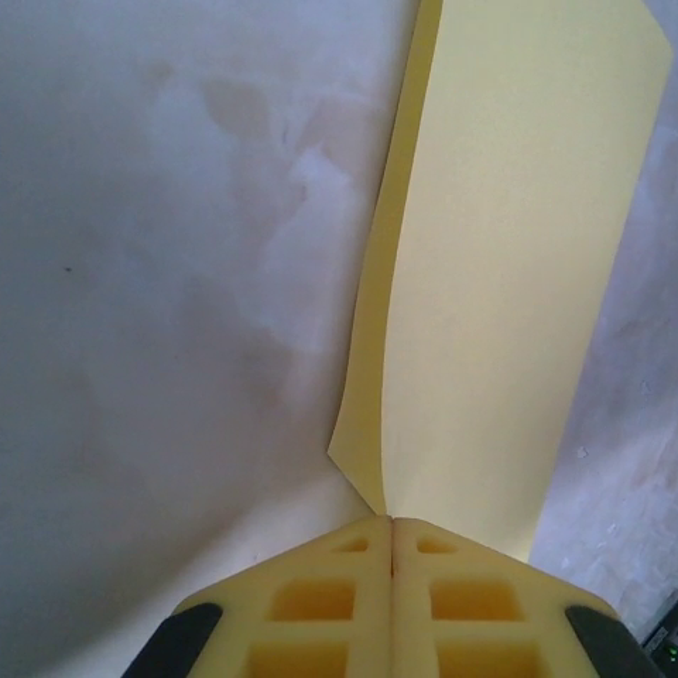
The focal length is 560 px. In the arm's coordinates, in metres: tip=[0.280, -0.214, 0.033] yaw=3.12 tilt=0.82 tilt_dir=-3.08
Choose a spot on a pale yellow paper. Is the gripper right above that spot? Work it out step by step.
Pale yellow paper: at (473, 325)
Going straight down, the gripper lands at: (316, 495)
Gap right in the picture ≈ 0.040 m
Gap up in the picture ≈ 0.025 m
Picture right, in the arm's axes = (cos(yaw), sin(yaw)) = (cos(3.12), sin(3.12)) = (-1.000, 0.022)
Picture up, in the arm's axes = (-sin(yaw), cos(yaw)) = (-0.022, -1.000)
Move = gap right · picture right + gap up · picture up = 0.040 · (-1.000, 0.022) + 0.025 · (-0.022, -1.000) = (-0.041, -0.024) m
Goal = tip + move = (0.280, -0.214) + (-0.041, -0.024) = (0.239, -0.238) m
Distance to move = √((-0.041)² + (-0.024)²) = 0.048 m
Lined up (within 0.02 m)? 0.048 ≥ 0.02, so no
